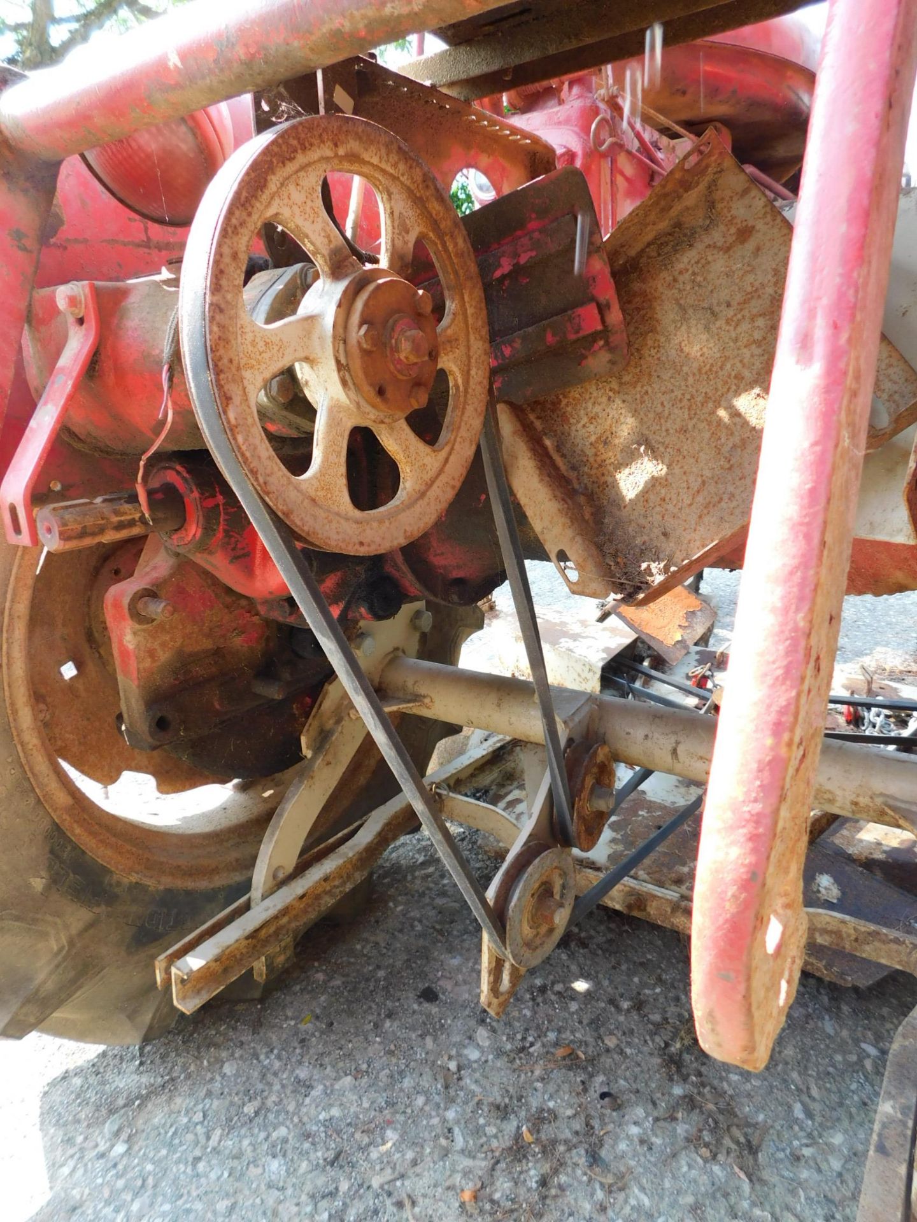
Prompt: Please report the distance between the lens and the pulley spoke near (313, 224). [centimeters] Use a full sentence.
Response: The pulley spoke near (313, 224) has a depth from the camera of 59.6 cm.

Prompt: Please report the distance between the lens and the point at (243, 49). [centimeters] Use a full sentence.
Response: The point at (243, 49) has a depth from the camera of 54.0 cm.

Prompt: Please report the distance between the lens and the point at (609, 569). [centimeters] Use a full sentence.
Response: The point at (609, 569) has a depth from the camera of 80.1 cm.

